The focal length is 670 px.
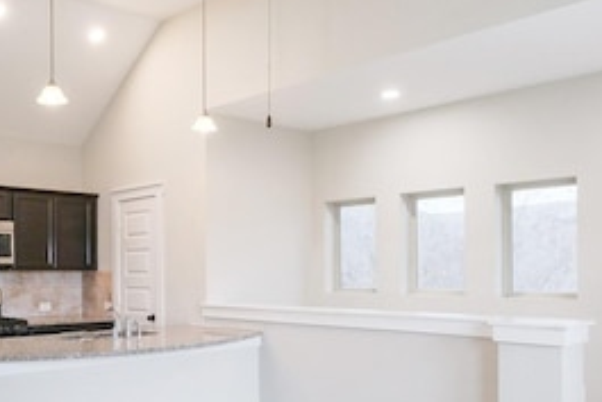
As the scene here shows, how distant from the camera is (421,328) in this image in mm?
4389

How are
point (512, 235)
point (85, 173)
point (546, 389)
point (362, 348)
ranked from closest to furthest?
point (546, 389) → point (362, 348) → point (512, 235) → point (85, 173)

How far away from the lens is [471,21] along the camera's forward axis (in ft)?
13.7

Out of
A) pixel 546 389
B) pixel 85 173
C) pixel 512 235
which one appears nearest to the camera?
pixel 546 389

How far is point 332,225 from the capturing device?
6.63 meters

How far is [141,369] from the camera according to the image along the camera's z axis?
4.35 metres

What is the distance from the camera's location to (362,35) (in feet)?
15.3

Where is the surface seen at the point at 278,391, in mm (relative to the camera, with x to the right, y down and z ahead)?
(-188, 1487, 5119)

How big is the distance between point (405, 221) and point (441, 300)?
0.77 metres

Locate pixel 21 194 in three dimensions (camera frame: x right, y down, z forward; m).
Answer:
(-2.73, -0.07, 6.27)

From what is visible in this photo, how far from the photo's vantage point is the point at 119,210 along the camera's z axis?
21.5ft

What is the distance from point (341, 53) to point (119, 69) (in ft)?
8.56

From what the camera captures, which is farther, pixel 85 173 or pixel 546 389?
pixel 85 173

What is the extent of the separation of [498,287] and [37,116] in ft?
14.8

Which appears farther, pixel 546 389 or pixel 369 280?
pixel 369 280

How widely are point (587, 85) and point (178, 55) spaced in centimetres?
317

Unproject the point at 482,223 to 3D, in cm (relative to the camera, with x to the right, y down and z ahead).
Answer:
(138, 21, 561)

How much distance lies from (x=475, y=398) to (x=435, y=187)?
85.7 inches

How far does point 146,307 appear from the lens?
6094 mm

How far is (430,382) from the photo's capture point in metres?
4.34

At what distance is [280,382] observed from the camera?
16.8 ft

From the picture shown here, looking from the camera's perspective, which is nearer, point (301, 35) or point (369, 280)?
point (301, 35)

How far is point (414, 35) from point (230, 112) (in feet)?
6.12
